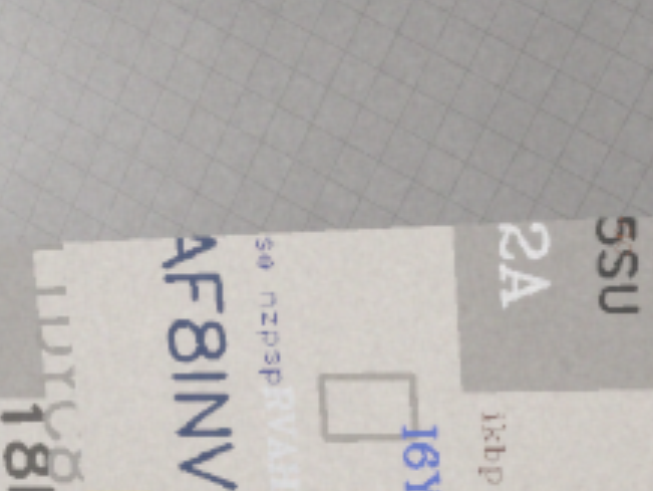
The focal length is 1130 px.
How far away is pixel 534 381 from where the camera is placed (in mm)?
222

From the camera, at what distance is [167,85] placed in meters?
0.25

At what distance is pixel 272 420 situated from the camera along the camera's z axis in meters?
0.24

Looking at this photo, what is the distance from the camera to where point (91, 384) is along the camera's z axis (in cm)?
25.8

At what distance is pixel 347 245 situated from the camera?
23.5 cm

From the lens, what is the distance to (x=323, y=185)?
236 millimetres
